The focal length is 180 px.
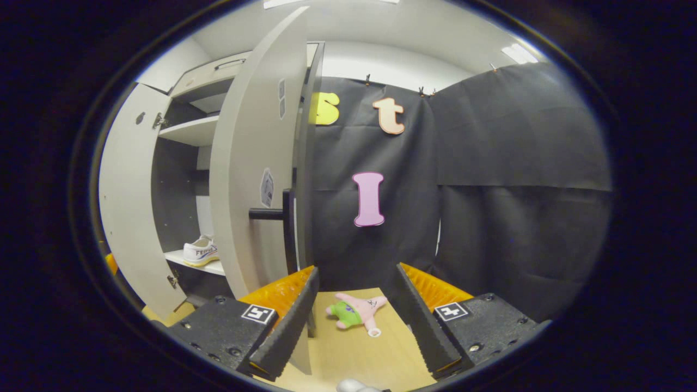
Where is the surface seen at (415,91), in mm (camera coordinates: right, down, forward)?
(447, -838, 901)

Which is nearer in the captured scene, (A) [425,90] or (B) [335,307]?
(B) [335,307]

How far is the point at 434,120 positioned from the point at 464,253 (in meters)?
0.913

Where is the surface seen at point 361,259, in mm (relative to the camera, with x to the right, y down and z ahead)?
(70, 392, 960)

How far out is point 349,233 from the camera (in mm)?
941

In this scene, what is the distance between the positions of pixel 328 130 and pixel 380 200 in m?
0.523

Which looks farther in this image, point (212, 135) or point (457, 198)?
point (457, 198)

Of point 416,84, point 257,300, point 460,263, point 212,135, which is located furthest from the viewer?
point 416,84

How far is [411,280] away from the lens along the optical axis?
106 millimetres

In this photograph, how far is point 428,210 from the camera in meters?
0.948

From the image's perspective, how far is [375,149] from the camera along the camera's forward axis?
0.920 metres

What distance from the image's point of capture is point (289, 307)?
0.076 metres

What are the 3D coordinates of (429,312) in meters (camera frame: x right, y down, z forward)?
(0.041, 0.065, 0.064)

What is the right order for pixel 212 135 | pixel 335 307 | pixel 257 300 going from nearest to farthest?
pixel 257 300 → pixel 212 135 → pixel 335 307

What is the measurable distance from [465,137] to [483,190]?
0.318 metres

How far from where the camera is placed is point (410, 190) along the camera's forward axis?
945 millimetres

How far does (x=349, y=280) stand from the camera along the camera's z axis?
96.2cm

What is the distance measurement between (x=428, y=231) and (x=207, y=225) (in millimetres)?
1160

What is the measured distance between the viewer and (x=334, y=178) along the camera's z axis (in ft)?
2.999

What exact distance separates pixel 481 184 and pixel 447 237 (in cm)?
40.4

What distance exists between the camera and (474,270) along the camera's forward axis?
68.6cm

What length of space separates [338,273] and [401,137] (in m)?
0.971
